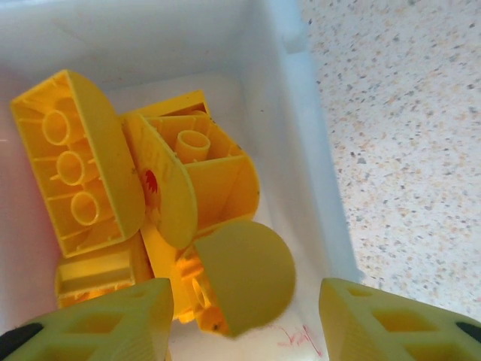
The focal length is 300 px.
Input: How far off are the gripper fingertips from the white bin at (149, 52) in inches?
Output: around 4.1 in
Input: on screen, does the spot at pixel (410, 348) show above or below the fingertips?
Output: below
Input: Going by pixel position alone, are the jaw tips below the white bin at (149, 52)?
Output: yes
